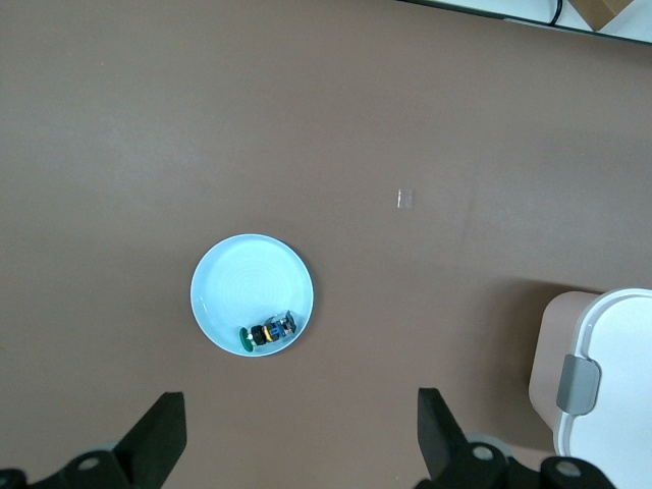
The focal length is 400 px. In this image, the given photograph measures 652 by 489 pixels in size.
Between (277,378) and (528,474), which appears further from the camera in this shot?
(277,378)

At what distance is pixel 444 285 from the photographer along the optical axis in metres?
0.595

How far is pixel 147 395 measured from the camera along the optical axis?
622mm

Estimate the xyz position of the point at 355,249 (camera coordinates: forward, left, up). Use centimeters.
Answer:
(59.7, -3.9, 0.0)

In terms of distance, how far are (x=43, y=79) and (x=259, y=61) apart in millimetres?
337

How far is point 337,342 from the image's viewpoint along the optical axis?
0.606 meters

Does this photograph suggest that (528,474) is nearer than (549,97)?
Yes

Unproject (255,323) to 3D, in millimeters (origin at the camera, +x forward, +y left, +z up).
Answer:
(605, 113, -114)

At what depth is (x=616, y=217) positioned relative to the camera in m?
0.579

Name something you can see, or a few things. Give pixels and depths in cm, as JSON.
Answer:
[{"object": "white box", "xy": [611, 378], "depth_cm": 43.9}, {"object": "blue plate", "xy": [246, 280], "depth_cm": 60.4}]

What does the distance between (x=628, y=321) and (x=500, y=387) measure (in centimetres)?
22.2

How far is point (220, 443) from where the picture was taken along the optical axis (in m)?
0.621

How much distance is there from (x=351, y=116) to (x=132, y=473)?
0.550 m

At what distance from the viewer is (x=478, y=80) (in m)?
0.576

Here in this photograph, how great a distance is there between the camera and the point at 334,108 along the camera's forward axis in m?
0.587

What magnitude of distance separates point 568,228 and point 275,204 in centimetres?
43.9

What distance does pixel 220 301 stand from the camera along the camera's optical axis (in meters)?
0.606
